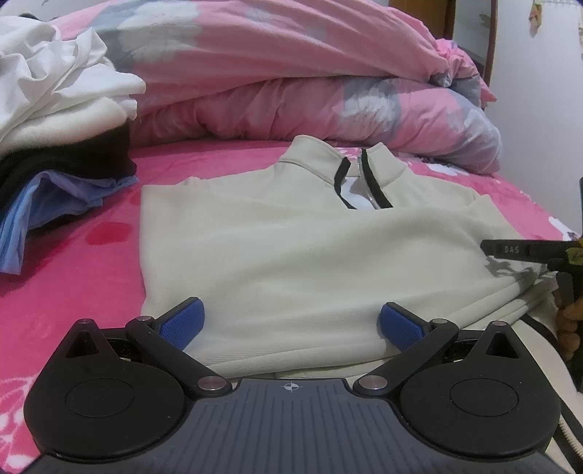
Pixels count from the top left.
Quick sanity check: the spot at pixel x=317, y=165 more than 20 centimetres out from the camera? Yes
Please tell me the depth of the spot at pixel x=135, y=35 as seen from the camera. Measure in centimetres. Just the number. 25.6
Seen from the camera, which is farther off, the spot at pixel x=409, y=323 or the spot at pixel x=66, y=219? spot at pixel x=66, y=219
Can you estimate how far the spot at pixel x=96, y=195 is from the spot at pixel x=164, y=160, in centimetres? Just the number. 13.9
